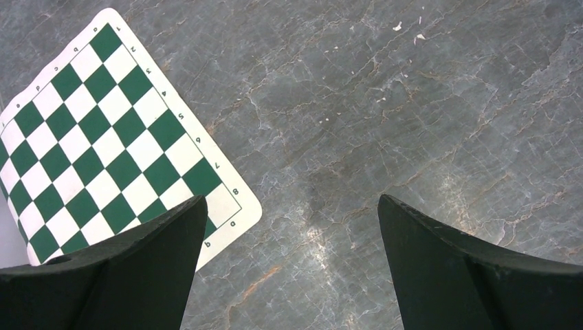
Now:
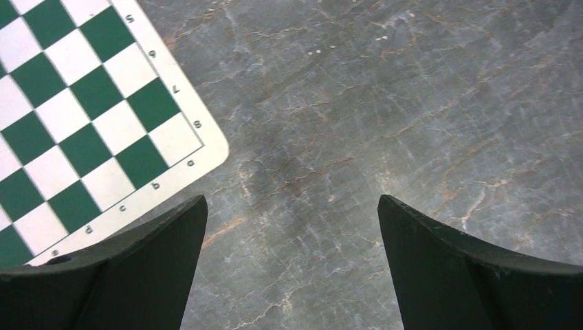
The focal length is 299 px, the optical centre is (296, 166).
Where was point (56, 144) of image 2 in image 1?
[136, 217]
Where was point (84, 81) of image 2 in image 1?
[152, 167]
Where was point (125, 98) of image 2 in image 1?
[181, 176]
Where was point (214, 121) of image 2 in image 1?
[248, 187]
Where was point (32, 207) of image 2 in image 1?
hidden
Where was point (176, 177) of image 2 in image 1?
[222, 235]
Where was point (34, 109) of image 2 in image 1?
[120, 192]
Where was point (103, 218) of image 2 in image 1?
hidden
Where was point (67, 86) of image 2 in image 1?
[141, 173]
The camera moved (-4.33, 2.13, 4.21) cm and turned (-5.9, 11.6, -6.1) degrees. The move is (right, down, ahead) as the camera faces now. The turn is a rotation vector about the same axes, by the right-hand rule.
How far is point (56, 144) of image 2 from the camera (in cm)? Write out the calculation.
In image 1: (136, 217)
Lens distortion: small
Corrected for the turn = (136, 217) rotated by (5.9, -11.6, 6.1) degrees = (46, 168)
Shift in y = 168 - 144 = 24 px
Pixels from centre = 168 - 166 = 2 px
Depth = (focal length * move down - pixels from centre * move ahead) / shift = (299 * 2.13 - 2 * 4.21) / 24 = (636.87 - 8.42) / 24 = 628.45 / 24 = 26.2 cm
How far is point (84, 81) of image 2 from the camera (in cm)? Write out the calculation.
In image 1: (152, 167)
Lens distortion: small
Corrected for the turn = (152, 167) rotated by (5.9, -11.6, 6.1) degrees = (69, 113)
Shift in y = 113 - 81 = 32 px
Pixels from centre = 113 - 166 = -53 px
Depth = (focal length * move down - pixels from centre * move ahead) / shift = (299 * 2.13 - (-53) * 4.21) / 32 = (636.87 - (-223.13)) / 32 = 860 / 32 = 26.9 cm
